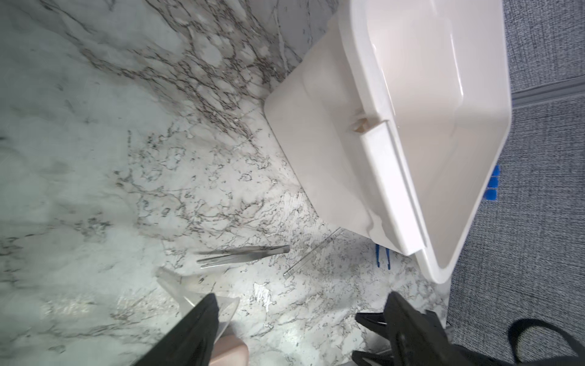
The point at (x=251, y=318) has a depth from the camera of 261 mm.
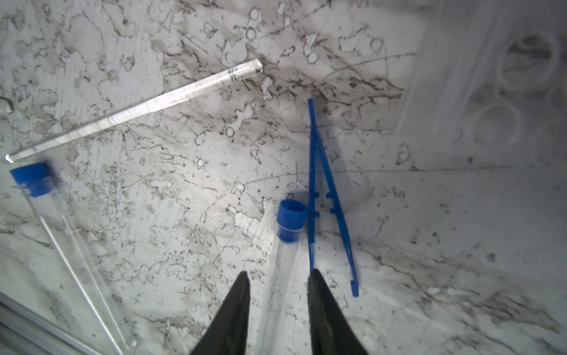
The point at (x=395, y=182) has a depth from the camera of 103 mm.
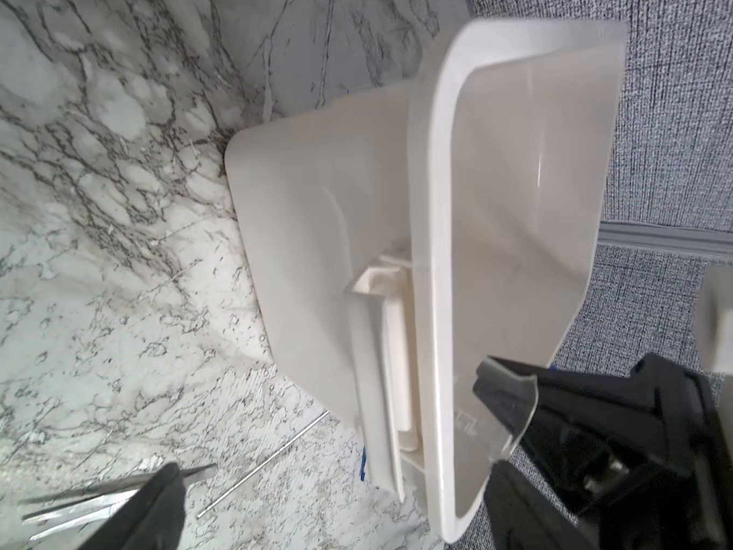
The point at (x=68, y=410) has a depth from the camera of 188 mm.
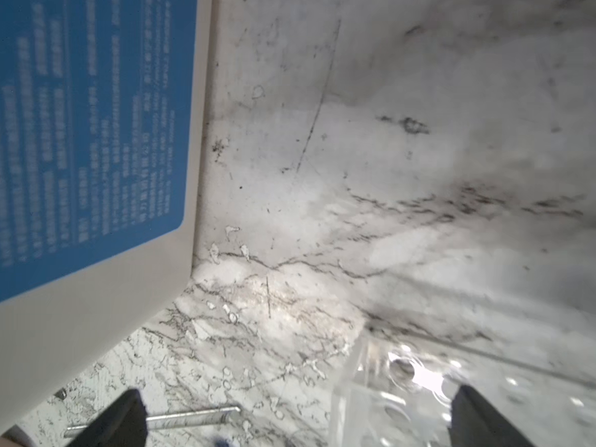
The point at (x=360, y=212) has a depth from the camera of 133 mm.
